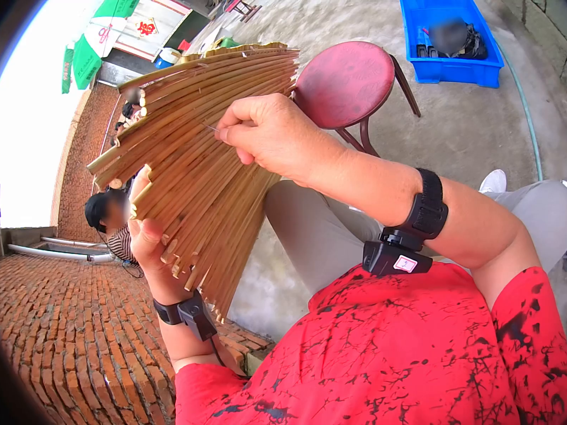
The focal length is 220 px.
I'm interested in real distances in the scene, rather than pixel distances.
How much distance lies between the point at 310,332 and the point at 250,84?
0.339 meters

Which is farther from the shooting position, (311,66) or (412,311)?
(311,66)

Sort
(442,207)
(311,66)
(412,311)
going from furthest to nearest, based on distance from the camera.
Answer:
(311,66)
(412,311)
(442,207)

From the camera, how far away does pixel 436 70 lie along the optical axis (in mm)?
547

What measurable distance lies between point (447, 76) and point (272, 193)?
2.722ft

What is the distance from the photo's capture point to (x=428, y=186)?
15.0cm

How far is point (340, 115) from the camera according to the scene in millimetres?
424

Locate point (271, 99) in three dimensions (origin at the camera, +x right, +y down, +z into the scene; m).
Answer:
(-0.012, -0.092, 0.161)

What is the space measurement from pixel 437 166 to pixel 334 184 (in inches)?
28.34

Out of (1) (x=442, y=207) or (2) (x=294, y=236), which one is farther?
(2) (x=294, y=236)

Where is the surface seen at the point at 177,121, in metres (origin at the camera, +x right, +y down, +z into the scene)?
(-0.100, -0.083, 0.172)

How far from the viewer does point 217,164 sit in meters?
0.273

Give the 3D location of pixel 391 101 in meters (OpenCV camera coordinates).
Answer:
(0.457, -0.484, 0.769)

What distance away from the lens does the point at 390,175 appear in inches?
5.97

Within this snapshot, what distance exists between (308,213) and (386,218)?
1.062ft

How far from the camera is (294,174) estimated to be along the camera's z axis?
168mm

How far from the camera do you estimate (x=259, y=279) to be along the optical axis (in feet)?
3.792

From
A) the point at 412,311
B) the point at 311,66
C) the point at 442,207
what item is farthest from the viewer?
the point at 311,66

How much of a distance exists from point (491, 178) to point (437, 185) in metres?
0.631

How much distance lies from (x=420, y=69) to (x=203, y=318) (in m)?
1.011

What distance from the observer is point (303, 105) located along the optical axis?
503mm

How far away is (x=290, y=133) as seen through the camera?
0.155m
